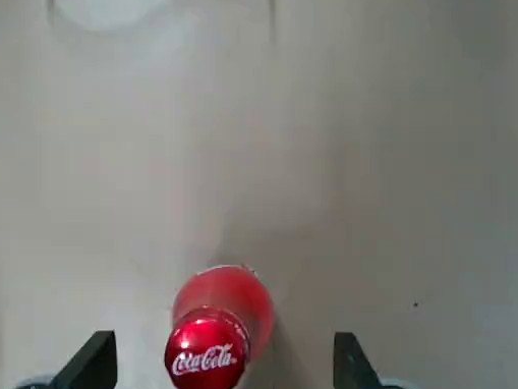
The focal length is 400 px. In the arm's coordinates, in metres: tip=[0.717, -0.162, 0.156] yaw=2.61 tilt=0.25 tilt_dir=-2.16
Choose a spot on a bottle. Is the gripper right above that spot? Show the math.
Bottle: at (222, 311)
Going straight down, the gripper lands at: (227, 340)
Error right in the image ≈ -0.001 m
Error up in the image ≈ 0.013 m
Image right, in the arm's axes = (cos(yaw), sin(yaw)) = (cos(2.61), sin(2.61)) = (-0.862, 0.507)
Image up, in the arm's axes = (-sin(yaw), cos(yaw)) = (-0.507, -0.862)
Move = error right · image right + error up · image up = -0.001 · (-0.862, 0.507) + 0.013 · (-0.507, -0.862) = (-0.006, -0.012) m
Goal = tip + move = (0.717, -0.162) + (-0.006, -0.012) = (0.711, -0.174) m
Length of the move = √((-0.006)² + (-0.012)²) = 0.013 m
Lined up (within 0.02 m)? 0.013 < 0.02, so yes
